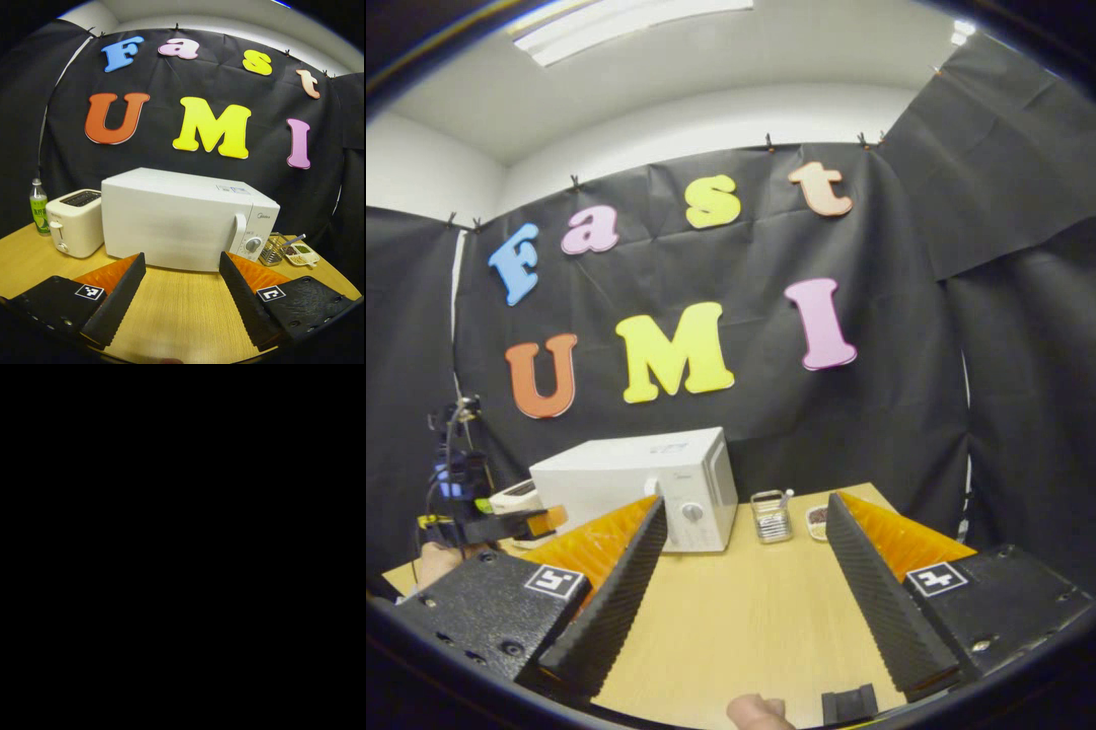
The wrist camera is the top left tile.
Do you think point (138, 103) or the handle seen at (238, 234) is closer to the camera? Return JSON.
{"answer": "handle seen at (238, 234)"}
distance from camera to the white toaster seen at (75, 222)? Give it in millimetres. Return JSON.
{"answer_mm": 304}
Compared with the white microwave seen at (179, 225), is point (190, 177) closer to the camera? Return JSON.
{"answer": false}
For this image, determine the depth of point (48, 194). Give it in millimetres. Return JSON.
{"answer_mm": 668}
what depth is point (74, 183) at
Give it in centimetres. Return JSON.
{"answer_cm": 68}
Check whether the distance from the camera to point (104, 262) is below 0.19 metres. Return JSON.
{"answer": false}
